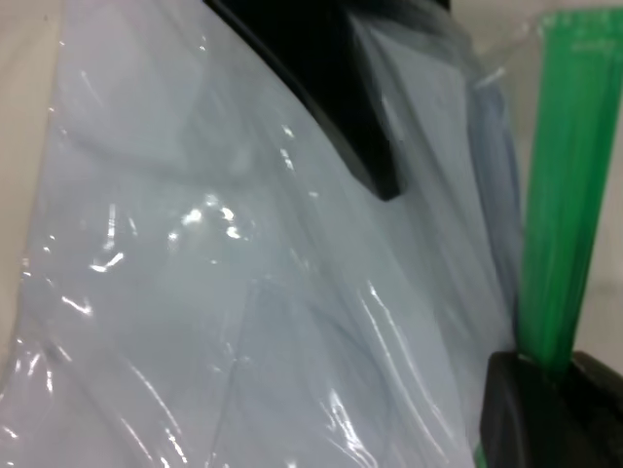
**Question:** How far is the spot at (x=619, y=207) from me, looking through this camera, in inches?
**Answer:** 8.2

**Question:** What depth would a depth sensor at the camera report for the spot at (x=617, y=386), in inches?
**Answer:** 4.2

**Question:** How much larger is the depth of the spot at (x=119, y=422) than that of the spot at (x=609, y=308), in inches?
**Answer:** 1.7

**Question:** What's the distance from my viewpoint to the spot at (x=46, y=424), in inches?
**Answer:** 10.2

**Question:** Would the spot at (x=38, y=435) be more than 5 inches from the camera in this shot? True or false?
**Answer:** True.

**Question:** Compute the depth of the spot at (x=98, y=343) in camera coordinates. Use inches.
**Answer:** 10.1

